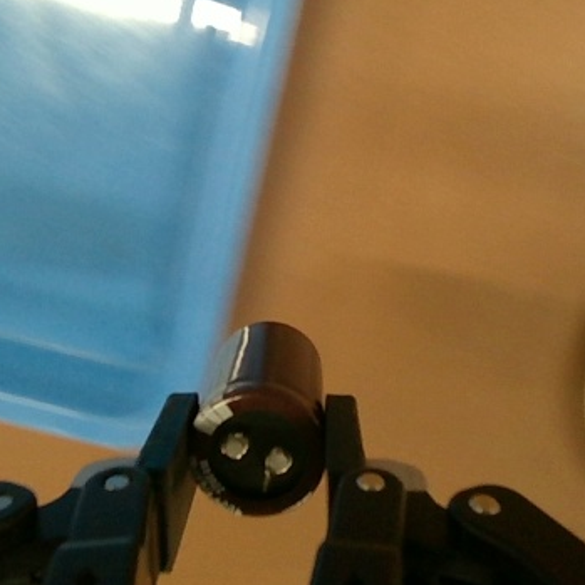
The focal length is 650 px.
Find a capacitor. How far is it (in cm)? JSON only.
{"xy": [262, 379], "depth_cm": 14.2}
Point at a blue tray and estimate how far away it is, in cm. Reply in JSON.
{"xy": [12, 136], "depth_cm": 28.5}
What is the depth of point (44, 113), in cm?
28.2
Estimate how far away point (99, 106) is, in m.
0.28
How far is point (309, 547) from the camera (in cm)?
32.9
